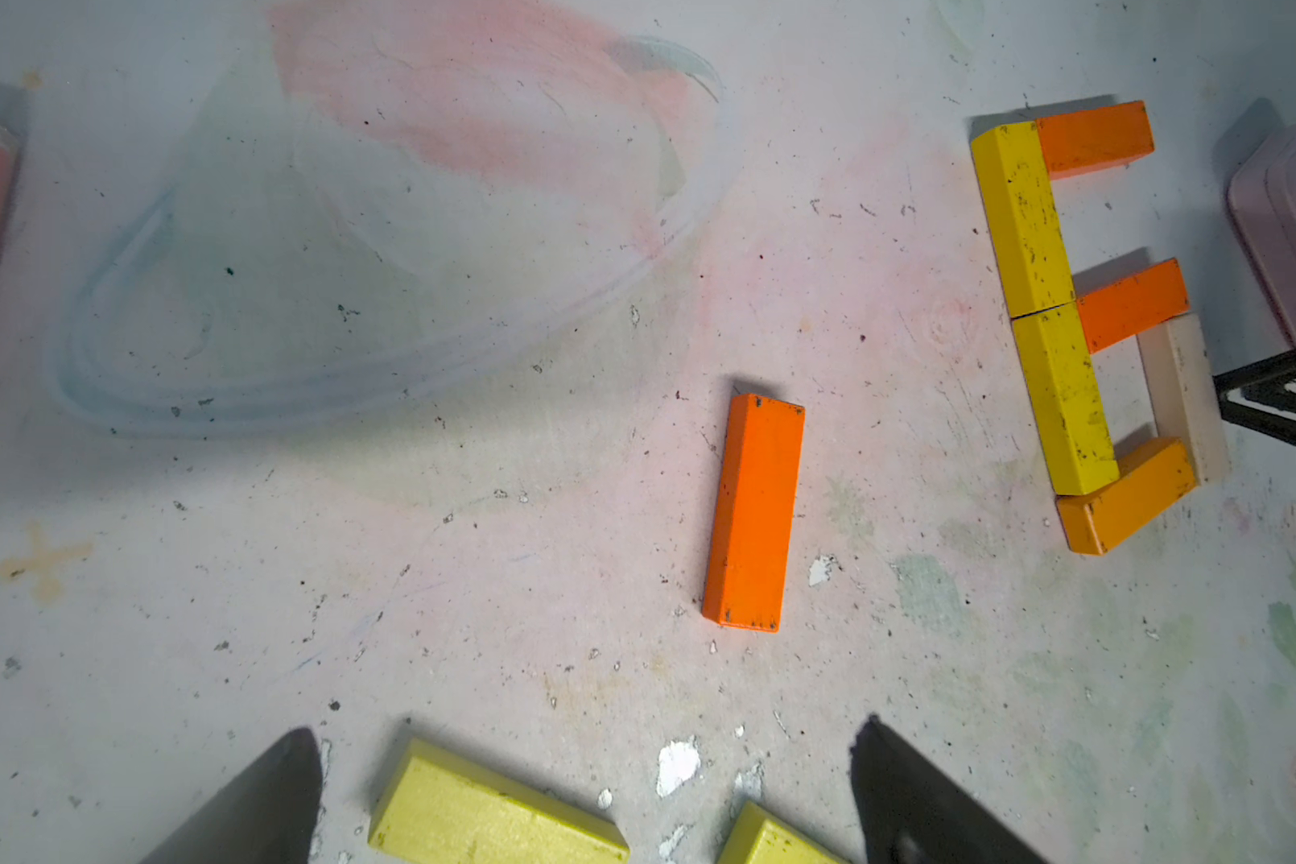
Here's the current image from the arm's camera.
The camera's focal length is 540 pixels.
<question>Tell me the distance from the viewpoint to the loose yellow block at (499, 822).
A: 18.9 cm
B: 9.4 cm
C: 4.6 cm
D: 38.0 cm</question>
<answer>A</answer>
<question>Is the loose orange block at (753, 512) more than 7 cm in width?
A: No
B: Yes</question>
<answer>A</answer>
